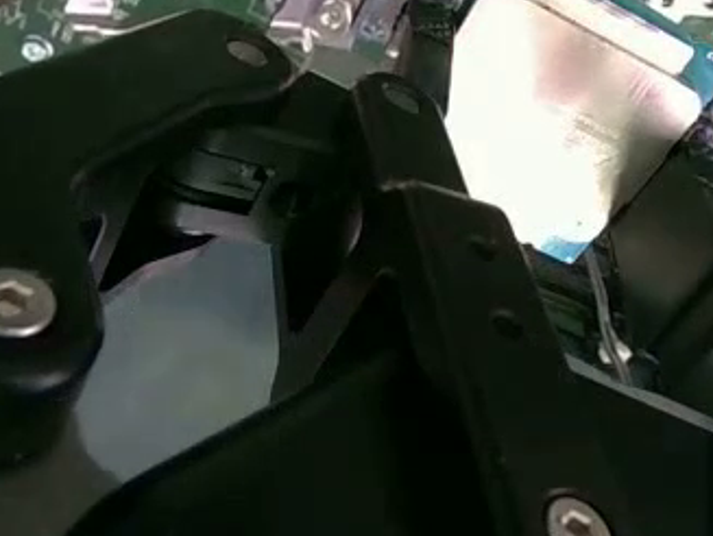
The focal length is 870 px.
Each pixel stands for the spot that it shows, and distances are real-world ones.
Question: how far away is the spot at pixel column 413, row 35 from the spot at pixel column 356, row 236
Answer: 1.6 in

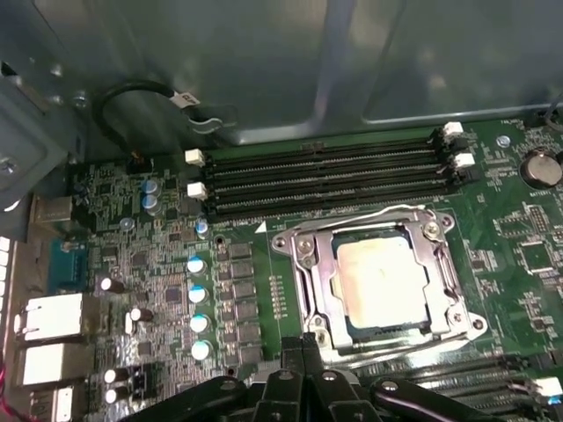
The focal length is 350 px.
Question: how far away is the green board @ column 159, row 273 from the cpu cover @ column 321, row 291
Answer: 3.3 in

